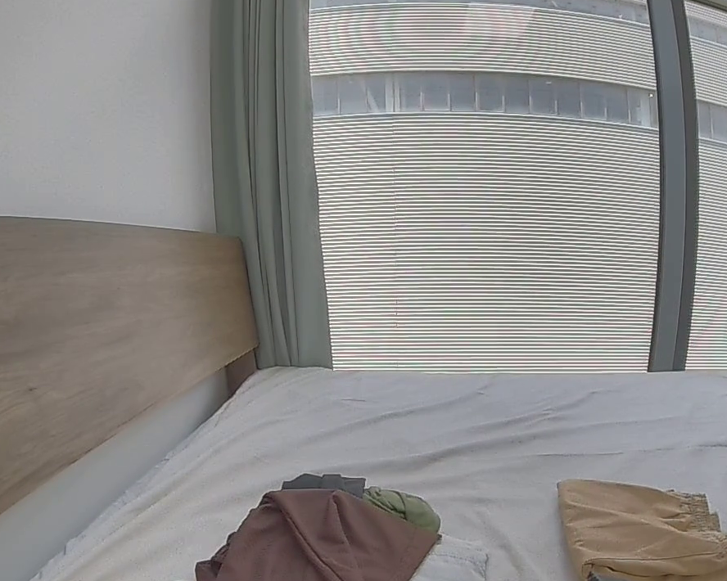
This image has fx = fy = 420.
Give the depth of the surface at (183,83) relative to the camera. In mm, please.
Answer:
Approximately 1208 millimetres.
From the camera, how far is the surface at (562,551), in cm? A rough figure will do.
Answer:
48 centimetres, roughly.
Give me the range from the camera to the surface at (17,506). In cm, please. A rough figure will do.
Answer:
The surface at (17,506) sits about 45 centimetres away.
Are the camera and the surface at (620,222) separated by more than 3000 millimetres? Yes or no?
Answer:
No
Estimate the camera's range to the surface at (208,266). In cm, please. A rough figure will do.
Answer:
Roughly 120 centimetres.
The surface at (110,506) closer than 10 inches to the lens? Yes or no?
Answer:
No
